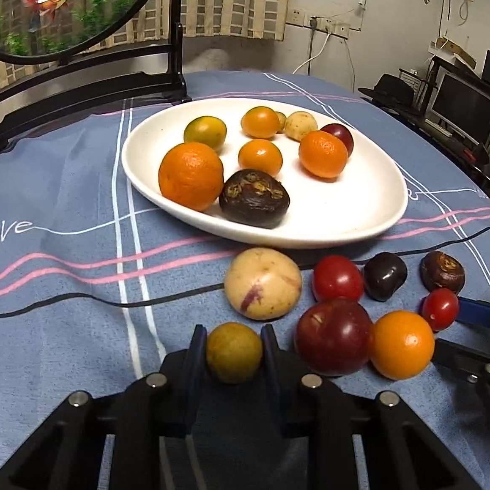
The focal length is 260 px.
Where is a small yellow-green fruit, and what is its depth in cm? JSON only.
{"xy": [234, 352], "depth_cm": 10.2}
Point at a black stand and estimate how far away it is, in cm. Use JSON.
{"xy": [76, 94], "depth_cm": 28.1}
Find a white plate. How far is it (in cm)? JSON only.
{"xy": [317, 238], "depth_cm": 13.1}
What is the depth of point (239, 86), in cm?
38.9
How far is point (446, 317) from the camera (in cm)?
12.3
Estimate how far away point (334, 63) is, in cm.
87.5
